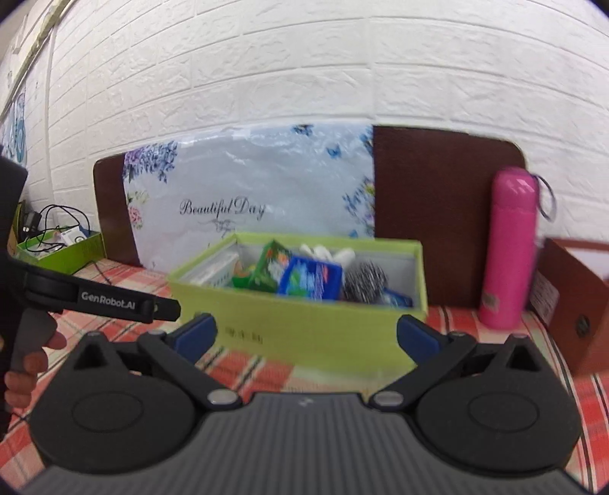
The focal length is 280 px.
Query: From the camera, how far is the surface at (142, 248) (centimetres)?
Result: 53.2 centimetres
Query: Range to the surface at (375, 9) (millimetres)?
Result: 281 millimetres
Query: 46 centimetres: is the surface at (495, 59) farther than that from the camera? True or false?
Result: false
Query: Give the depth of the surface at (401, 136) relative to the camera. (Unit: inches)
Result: 12.7 inches
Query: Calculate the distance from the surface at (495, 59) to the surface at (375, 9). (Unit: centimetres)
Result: 18.0 centimetres
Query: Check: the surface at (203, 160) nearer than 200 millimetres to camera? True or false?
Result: false
